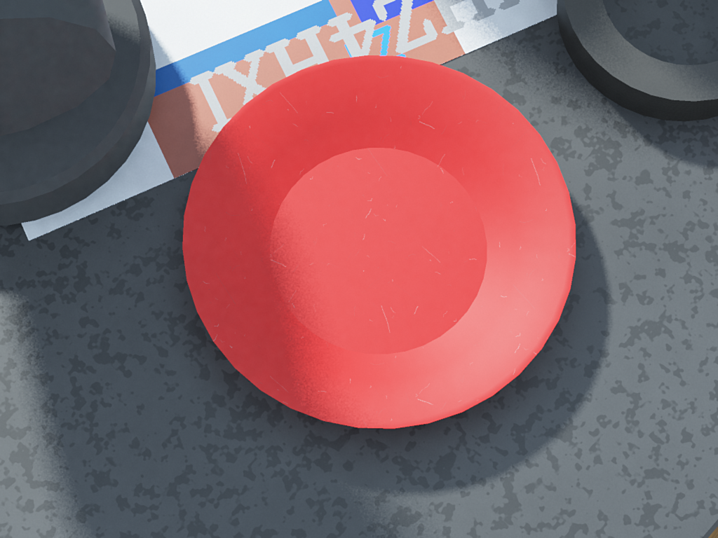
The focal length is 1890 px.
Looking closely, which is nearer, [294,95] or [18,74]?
[18,74]

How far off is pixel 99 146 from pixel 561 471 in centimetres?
24.3

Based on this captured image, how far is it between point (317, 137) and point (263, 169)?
0.03 meters

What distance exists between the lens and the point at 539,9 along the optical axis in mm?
873

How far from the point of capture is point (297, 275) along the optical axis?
2.723 feet

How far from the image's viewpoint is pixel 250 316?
2.674 feet

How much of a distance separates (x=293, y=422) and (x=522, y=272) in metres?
0.12

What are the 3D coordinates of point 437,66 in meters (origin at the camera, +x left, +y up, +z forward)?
(-0.035, 0.090, 0.840)

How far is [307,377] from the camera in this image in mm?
806

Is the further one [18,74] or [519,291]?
[519,291]

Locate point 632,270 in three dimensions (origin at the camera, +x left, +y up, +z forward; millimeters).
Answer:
(-121, 0, 837)

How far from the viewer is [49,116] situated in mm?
765

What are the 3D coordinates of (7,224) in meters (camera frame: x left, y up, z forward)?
(0.155, 0.020, 0.834)

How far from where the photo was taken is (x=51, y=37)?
699 millimetres

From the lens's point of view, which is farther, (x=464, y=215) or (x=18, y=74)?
(x=464, y=215)

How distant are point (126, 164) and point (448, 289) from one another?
15.5 centimetres

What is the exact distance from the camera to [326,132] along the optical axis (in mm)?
845

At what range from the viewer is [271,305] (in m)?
0.82

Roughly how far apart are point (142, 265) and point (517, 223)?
166 mm

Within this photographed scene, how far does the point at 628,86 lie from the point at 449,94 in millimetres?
79

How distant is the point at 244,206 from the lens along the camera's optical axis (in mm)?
832
